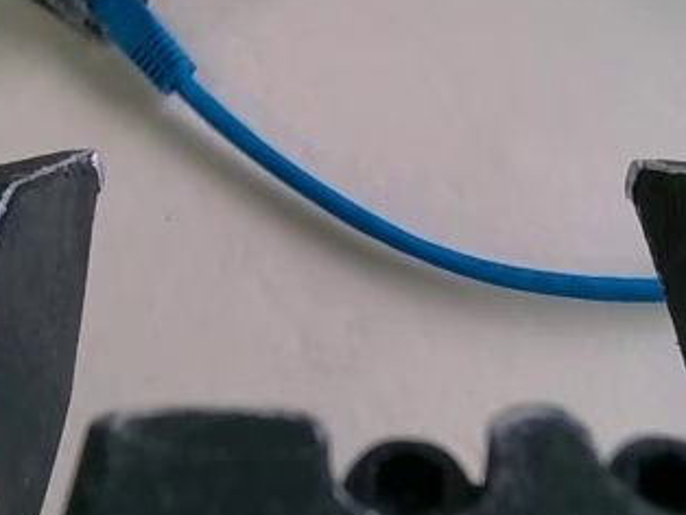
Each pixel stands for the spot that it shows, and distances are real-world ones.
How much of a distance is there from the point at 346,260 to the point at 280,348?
2.3 cm

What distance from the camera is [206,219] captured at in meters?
0.184

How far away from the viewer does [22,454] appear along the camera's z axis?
0.242 feet

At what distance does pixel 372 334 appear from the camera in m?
0.177

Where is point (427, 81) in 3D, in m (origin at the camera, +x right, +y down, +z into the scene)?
(0.019, -0.041, 0.199)

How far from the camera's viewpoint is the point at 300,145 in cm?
19.2

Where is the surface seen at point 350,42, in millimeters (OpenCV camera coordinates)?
(2, -51, 201)

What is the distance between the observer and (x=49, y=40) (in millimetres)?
195

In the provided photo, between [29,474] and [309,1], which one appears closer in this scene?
[29,474]

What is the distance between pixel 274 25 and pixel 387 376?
0.087 meters

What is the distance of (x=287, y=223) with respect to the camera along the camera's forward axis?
0.186 metres

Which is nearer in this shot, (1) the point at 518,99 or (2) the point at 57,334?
(2) the point at 57,334

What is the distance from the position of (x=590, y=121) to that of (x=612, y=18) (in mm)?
30

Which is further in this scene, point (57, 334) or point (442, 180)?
point (442, 180)

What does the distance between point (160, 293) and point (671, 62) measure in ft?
0.421

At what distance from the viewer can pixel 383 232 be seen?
183mm

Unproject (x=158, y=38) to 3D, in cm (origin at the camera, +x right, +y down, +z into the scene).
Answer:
(-4.2, -5.0, 19.1)

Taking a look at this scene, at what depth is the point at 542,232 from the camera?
18.6cm

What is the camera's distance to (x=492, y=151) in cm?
19.3

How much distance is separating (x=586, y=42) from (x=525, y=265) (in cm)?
5.9

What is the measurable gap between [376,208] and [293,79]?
37mm
